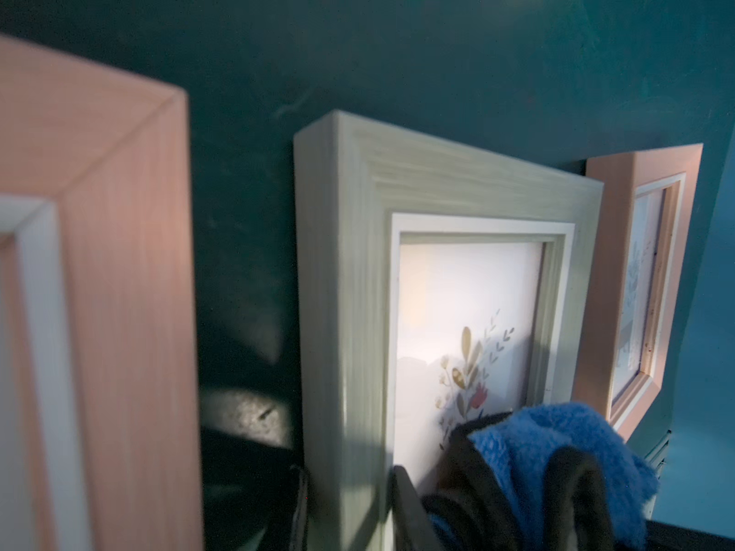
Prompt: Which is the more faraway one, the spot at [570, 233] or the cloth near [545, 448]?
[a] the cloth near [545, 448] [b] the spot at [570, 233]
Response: b

